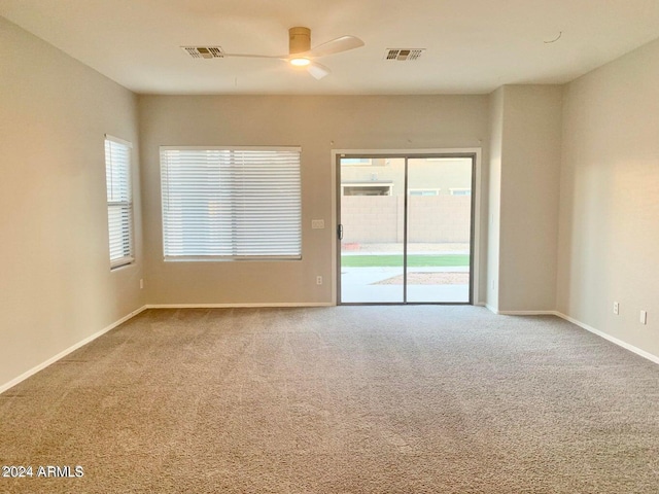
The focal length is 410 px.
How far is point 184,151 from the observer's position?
545cm

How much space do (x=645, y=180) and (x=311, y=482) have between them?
383cm

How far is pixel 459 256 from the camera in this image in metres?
6.07

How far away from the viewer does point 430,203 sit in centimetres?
576

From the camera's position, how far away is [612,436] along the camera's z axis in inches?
95.0

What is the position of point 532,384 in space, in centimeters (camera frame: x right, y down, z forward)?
(156, 106, 312)

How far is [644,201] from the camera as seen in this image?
12.2ft

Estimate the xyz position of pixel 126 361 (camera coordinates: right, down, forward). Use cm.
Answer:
(-182, 103, 364)

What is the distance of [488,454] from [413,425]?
46 centimetres

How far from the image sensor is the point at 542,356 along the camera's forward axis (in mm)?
3707

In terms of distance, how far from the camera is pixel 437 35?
3.44 metres

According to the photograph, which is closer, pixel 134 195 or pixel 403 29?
pixel 403 29

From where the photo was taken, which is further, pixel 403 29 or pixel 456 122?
pixel 456 122

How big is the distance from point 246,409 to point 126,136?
385 cm

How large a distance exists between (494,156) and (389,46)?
234cm

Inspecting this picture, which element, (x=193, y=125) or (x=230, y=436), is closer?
(x=230, y=436)

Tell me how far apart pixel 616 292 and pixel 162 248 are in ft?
17.6

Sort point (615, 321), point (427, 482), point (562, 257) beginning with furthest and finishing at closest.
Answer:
1. point (562, 257)
2. point (615, 321)
3. point (427, 482)

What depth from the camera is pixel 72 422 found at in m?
2.60

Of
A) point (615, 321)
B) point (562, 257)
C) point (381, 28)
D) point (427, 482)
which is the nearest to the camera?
point (427, 482)

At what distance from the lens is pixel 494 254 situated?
5.28 m

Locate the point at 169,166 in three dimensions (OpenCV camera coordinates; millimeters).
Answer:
(-2150, -1086, 5457)

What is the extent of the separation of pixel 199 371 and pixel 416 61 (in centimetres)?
357
